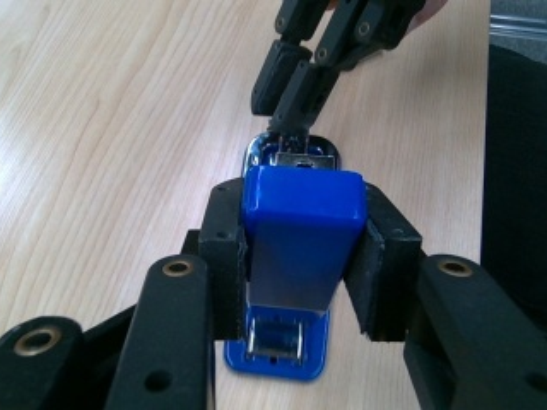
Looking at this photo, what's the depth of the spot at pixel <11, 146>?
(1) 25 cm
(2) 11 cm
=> (1) 25 cm
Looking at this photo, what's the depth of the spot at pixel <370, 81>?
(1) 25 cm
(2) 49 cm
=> (1) 25 cm
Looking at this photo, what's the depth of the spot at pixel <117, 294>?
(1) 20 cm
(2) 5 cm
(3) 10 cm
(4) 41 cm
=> (1) 20 cm
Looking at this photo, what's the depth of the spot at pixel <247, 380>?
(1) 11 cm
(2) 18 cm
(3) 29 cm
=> (2) 18 cm
